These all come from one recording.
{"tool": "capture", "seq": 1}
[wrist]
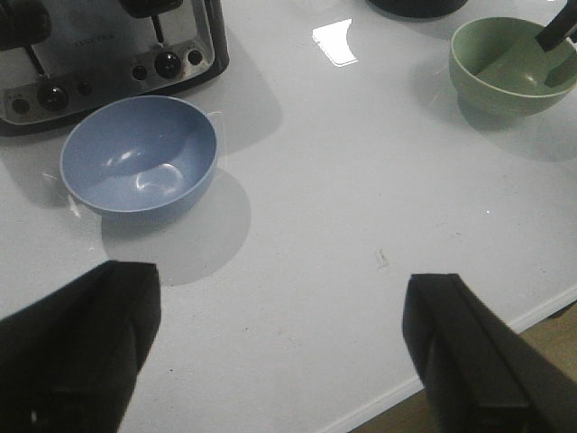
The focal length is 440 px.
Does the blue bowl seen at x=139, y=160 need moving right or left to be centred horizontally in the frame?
Right.

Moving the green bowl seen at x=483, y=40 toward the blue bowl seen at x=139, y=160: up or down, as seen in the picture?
Down.

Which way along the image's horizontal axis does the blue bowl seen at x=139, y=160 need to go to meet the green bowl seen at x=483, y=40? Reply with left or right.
Right.

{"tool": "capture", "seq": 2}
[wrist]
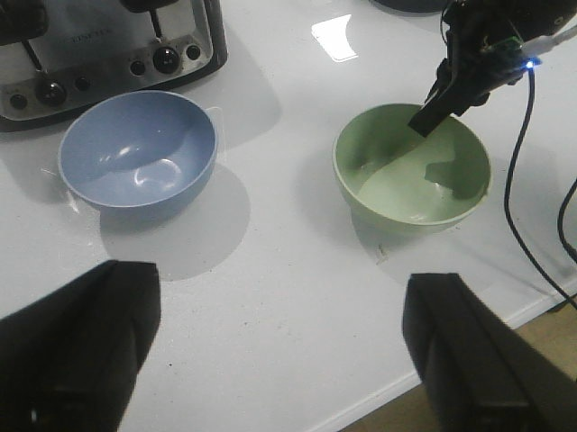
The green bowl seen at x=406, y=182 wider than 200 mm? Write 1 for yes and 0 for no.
0

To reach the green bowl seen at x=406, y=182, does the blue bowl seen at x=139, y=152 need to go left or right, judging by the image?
Right.

